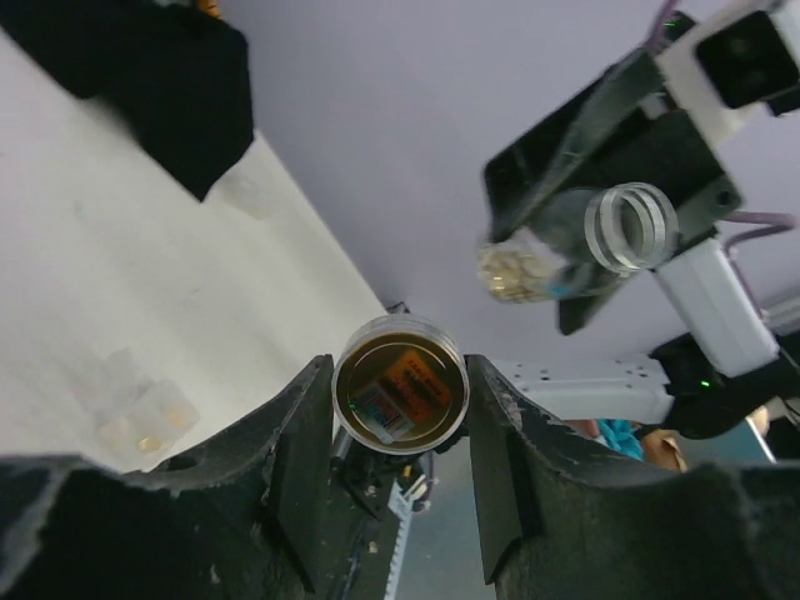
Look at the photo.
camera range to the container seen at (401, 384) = 5.3 inches
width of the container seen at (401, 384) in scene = 1.5 inches
